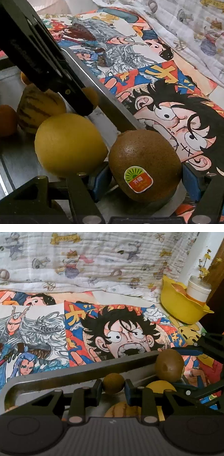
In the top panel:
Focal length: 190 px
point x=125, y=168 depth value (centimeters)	12.3
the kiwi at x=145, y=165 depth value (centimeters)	11.9
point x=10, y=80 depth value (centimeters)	23.7
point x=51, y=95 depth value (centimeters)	17.2
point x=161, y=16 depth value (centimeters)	40.2
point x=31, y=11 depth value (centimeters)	16.8
